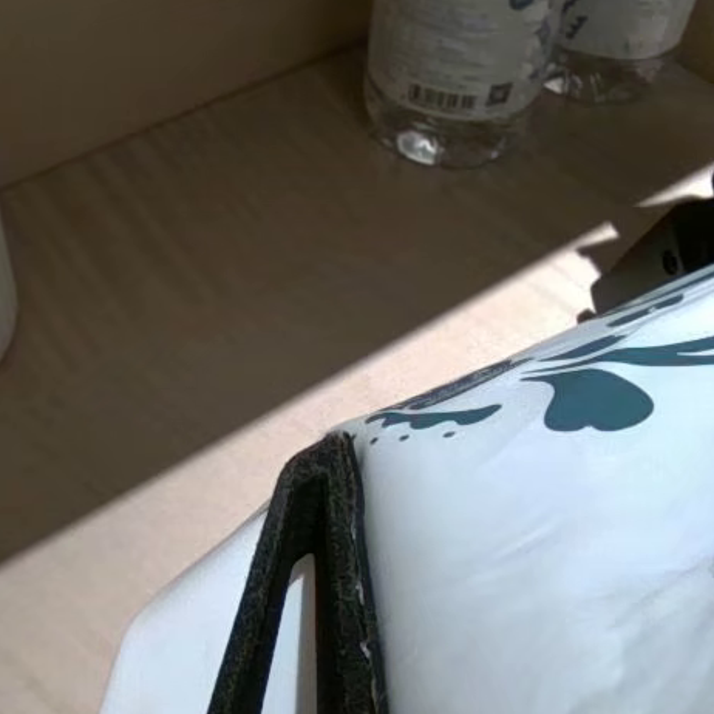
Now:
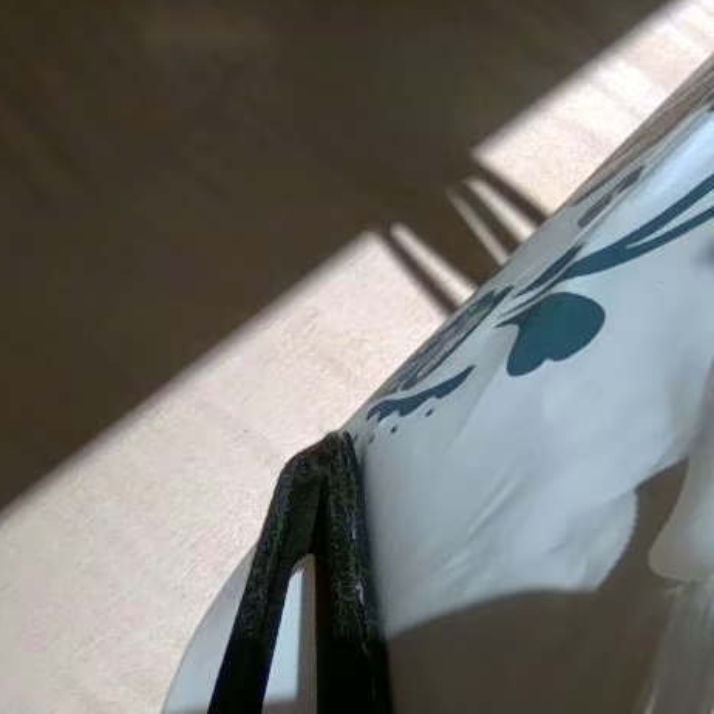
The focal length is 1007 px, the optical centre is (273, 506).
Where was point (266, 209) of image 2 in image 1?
[340, 320]
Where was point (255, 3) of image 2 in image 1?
[339, 209]
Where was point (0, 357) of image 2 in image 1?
[168, 388]
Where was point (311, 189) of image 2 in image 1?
[369, 311]
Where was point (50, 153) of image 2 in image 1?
[206, 281]
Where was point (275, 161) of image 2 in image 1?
[347, 294]
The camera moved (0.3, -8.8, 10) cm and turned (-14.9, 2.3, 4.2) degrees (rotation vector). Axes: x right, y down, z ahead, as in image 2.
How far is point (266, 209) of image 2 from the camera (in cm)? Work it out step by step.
Match in image 1: (340, 320)
Lens distortion: small
With the camera's turn undone = (340, 320) rotated by (14.9, -2.3, -4.2) degrees = (278, 26)
Parallax in y = 26 − 209 = -183 px
Pixels from centre = 26 − 506 = -480 px
Depth = (focal length × move down − pixels from centre × move ahead) ÷ parallax = (1007 × (-8.8) − (-480) × 10) ÷ (-183) = (-8861.6 − (-4800)) ÷ (-183) = -4061.6 ÷ (-183) = 22.2 cm
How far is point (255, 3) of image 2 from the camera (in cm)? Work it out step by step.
Match in image 1: (339, 209)
Lens distortion: small
With the camera's turn undone = (339, 209) rotated by (14.9, -2.3, -4.2) degrees = (269, -109)
Parallax in y = -109 − 3 = -112 px
Pixels from centre = -109 − 506 = -615 px
Depth = (focal length × move down − pixels from centre × move ahead) ÷ parallax = (1007 × (-8.8) − (-615) × 10) ÷ (-112) = (-8861.6 − (-6150)) ÷ (-112) = -2711.6 ÷ (-112) = 24.2 cm
